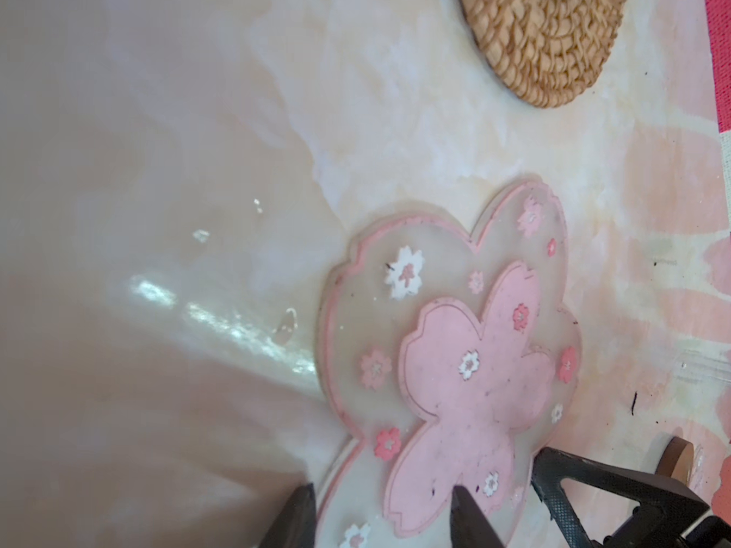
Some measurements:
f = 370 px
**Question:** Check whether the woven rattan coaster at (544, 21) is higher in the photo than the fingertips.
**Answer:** yes

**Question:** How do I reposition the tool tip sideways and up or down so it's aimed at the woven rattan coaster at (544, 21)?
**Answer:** right 2.0 inches / up 4.3 inches

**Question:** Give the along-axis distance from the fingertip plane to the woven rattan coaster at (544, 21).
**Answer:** ~3.2 inches

